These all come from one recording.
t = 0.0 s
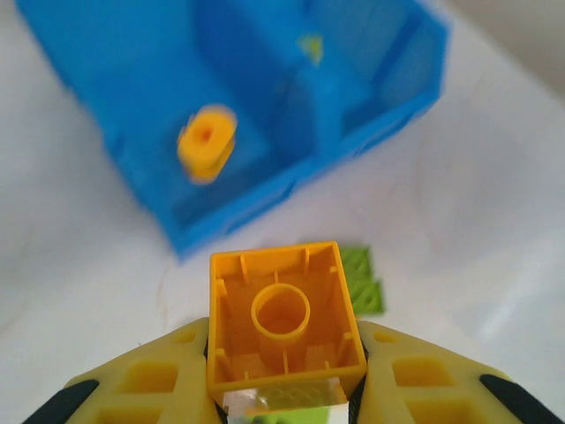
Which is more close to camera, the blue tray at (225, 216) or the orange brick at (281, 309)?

The orange brick sits closer.

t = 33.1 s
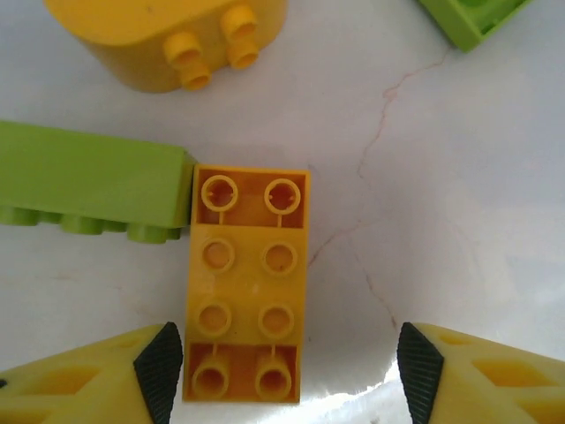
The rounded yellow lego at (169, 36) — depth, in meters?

Maybe 0.083 meters.

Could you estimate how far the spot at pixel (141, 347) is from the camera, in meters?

Its depth is about 0.075 meters.

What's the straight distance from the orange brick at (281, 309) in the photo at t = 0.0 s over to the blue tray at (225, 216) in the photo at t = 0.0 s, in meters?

It's about 0.185 meters.

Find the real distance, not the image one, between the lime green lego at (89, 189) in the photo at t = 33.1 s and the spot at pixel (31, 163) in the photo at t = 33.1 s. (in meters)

Just about 0.014 meters.

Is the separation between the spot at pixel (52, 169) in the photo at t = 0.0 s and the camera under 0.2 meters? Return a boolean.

false

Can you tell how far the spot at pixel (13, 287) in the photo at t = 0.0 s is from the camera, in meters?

About 0.274 meters.

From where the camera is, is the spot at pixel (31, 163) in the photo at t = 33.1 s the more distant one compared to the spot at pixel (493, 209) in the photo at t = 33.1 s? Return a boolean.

false

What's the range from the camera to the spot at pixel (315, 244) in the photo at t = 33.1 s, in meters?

Around 0.113 meters.

